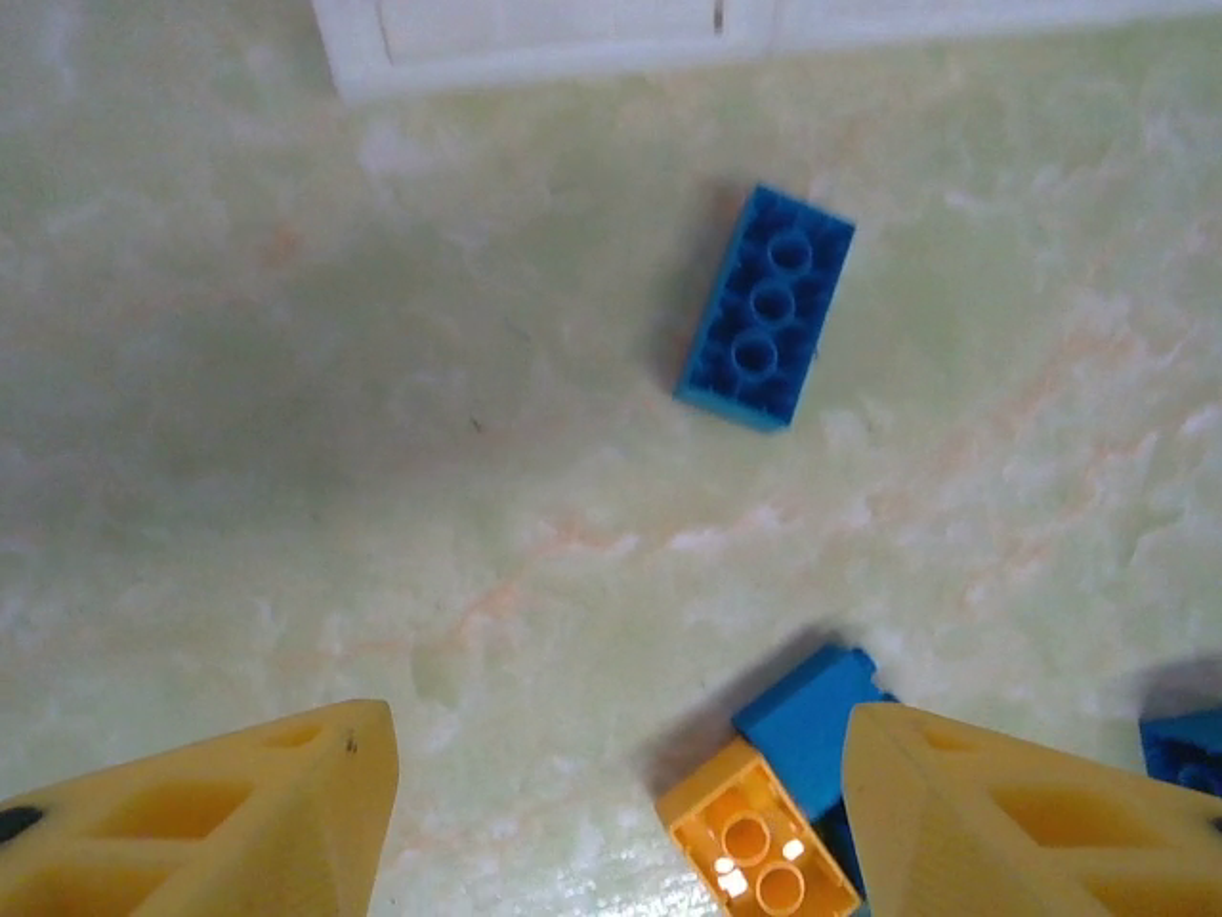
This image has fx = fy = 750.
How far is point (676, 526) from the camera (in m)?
0.225
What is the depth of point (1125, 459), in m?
0.244
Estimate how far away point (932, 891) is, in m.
0.069
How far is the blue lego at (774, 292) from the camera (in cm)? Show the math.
True size ≈ 6.6 cm
Edges: (729, 416), (807, 205)
Size in pixels = √((807 - 729)² + (416 - 205)²) = 225 px
Distance = focal length · true size / size in pixels = 750 · 6.6 / 225 = 22.0 cm
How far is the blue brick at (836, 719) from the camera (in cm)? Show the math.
True size ≈ 3.7 cm
Edges: (774, 769), (877, 688)
Size in pixels = √((877 - 774)² + (769 - 688)²) = 131 px
Distance = focal length · true size / size in pixels = 750 · 3.7 / 131 = 21.2 cm
